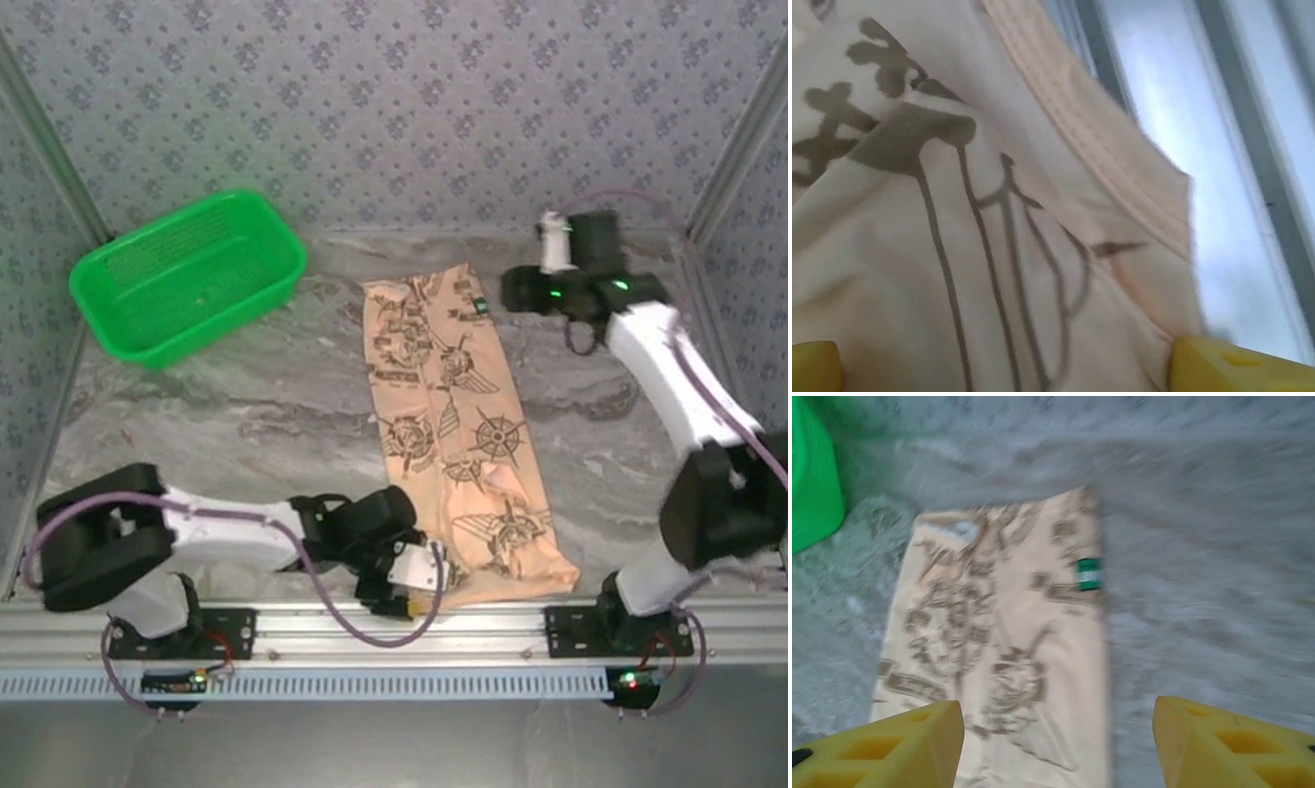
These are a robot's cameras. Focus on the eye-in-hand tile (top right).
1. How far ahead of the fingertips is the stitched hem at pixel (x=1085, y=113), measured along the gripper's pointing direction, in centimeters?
3.4 centimeters
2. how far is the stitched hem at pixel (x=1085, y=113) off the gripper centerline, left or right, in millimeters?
right 18 millimeters
